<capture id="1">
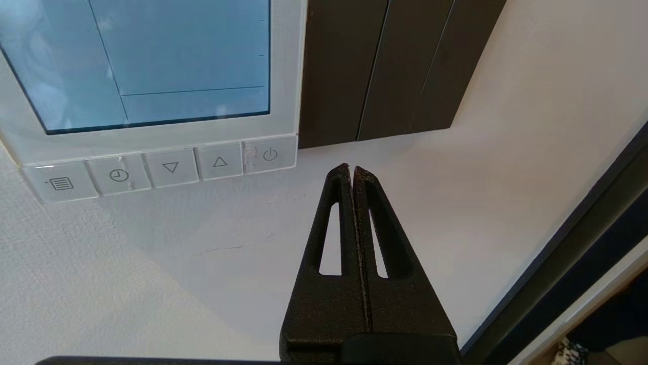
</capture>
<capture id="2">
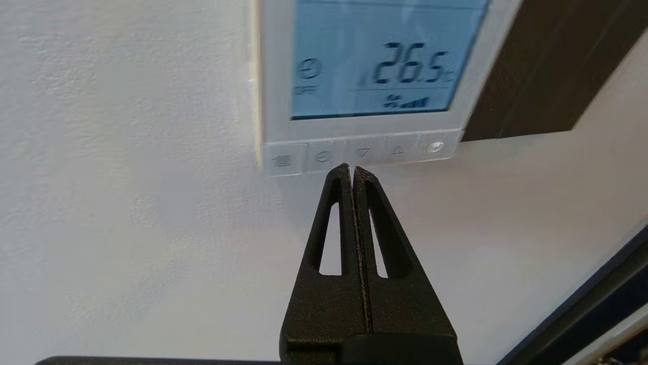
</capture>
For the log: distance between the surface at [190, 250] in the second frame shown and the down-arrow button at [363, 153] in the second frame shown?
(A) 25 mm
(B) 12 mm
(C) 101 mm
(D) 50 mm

(C) 101 mm

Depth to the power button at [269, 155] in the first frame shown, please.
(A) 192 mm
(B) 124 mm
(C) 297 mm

(B) 124 mm

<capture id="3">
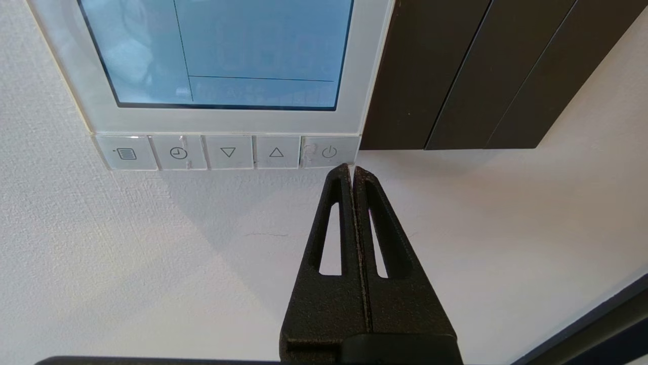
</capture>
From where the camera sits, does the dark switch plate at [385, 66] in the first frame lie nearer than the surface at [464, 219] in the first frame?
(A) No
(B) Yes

(B) Yes

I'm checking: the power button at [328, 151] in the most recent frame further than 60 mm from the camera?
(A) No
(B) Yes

(B) Yes

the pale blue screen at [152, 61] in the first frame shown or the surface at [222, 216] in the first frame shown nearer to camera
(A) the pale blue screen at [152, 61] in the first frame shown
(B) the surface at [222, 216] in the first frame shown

(A) the pale blue screen at [152, 61] in the first frame shown

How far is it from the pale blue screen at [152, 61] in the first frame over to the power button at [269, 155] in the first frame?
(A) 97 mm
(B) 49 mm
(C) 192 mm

(B) 49 mm

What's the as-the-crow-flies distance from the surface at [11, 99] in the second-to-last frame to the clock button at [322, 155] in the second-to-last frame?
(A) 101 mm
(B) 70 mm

(A) 101 mm

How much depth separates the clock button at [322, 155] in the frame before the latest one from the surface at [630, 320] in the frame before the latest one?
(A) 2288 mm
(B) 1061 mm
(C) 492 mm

(C) 492 mm

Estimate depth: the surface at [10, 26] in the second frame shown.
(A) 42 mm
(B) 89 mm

(B) 89 mm

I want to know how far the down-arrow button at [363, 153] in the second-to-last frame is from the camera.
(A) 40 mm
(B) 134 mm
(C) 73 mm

(B) 134 mm

